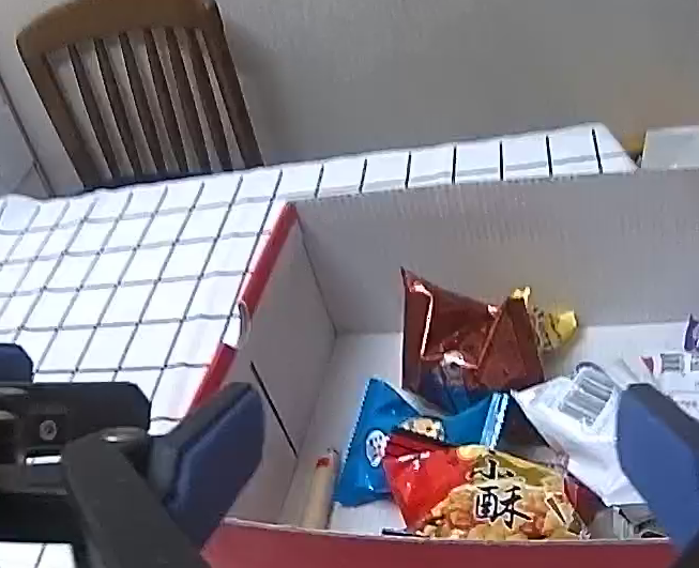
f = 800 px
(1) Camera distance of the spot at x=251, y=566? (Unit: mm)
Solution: About 323 mm
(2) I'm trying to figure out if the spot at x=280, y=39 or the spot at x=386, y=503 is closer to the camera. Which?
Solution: The spot at x=386, y=503
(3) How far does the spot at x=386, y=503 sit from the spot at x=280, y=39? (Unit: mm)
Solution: About 1068 mm
